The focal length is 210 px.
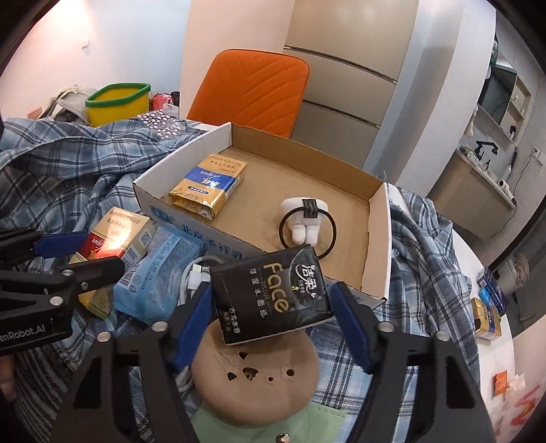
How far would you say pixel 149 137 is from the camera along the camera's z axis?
0.272m

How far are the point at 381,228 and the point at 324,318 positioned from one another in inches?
5.41

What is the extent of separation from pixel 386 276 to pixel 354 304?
0.076 metres

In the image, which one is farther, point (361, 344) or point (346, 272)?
point (346, 272)

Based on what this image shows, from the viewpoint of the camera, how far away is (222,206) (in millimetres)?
211

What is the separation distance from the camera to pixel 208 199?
7.55 inches

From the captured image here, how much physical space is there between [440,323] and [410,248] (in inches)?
3.84

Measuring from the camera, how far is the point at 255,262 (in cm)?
11.7

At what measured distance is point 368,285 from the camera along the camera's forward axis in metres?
0.168

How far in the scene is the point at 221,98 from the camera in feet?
1.751

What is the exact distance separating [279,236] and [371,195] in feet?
0.522

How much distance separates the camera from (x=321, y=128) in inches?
34.51

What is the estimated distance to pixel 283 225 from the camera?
0.635ft

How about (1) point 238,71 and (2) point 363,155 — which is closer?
(1) point 238,71

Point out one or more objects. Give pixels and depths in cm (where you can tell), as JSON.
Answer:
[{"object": "orange chair", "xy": [253, 92], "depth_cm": 49.2}, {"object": "round tan wooden disc", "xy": [256, 378], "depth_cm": 9.8}, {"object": "open cardboard box", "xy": [375, 239], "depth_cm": 20.0}, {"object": "coiled white cable", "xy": [195, 273]}, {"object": "black hair tie", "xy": [305, 225]}, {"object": "blue-and-gold cigarette pack", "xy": [208, 184], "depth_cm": 20.7}]

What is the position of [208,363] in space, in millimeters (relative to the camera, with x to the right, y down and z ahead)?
(-37, 76, 97)

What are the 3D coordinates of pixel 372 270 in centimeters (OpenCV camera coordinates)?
(9.1, 3.7, 17.5)
